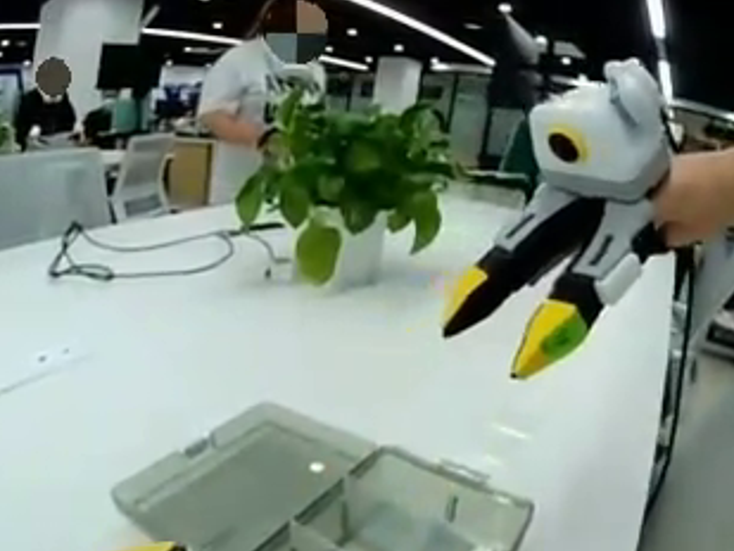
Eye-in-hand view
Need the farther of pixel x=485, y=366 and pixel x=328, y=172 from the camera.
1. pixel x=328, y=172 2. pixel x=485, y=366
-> 1
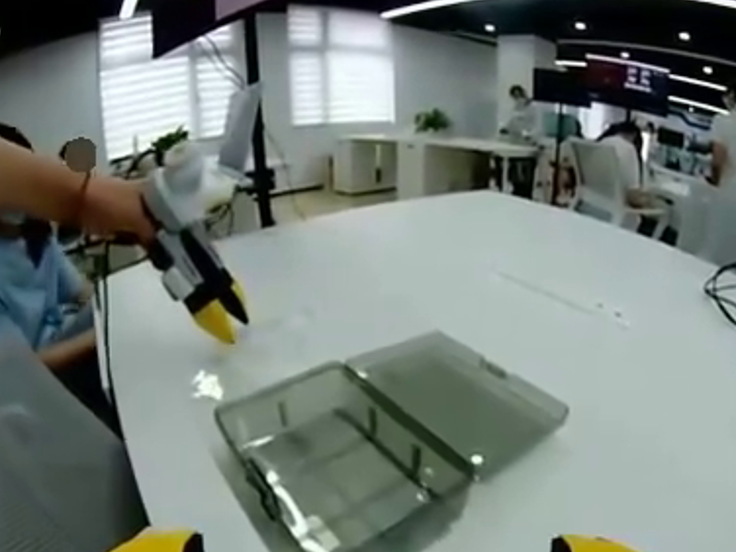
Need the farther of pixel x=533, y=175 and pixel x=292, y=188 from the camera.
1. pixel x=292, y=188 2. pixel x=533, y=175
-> 1
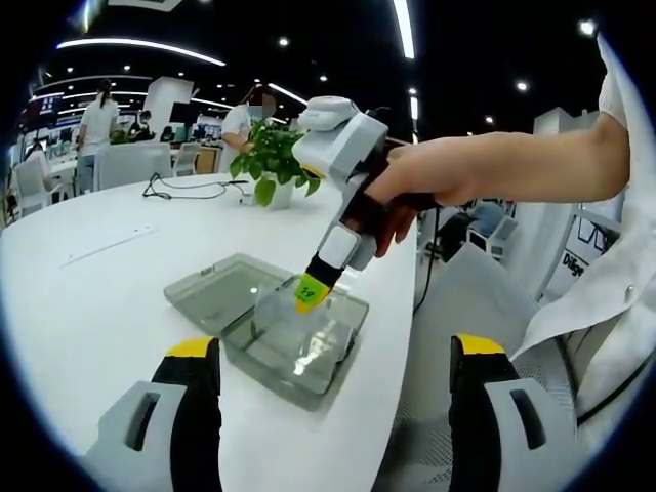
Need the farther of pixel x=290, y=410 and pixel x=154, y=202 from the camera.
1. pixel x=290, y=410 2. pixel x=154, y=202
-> 2
